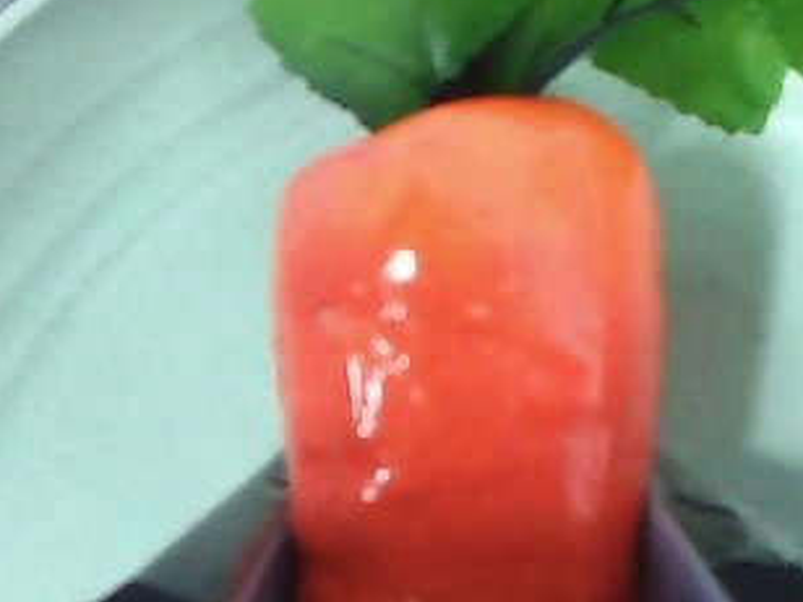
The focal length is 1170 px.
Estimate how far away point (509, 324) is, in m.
0.104
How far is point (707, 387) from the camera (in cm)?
14.1
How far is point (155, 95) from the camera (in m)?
0.162
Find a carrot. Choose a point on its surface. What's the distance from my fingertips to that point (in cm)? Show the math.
Where the fingertips would meet: pixel (470, 473), depth: about 13.4 cm
Carrot: pixel (470, 321), depth: about 10.4 cm
Forward = object depth - fingertip depth = 10.4 - 13.4 = -3.0 cm
Right of the fingertips: about 0.0 cm
Down from the fingertips: about -1.9 cm
Total distance = sqrt(forward^2 + right^2 + down^2) = sqrt((-3.0)^2 + 0.0^2 + (-1.9)^2) = 3.6 cm
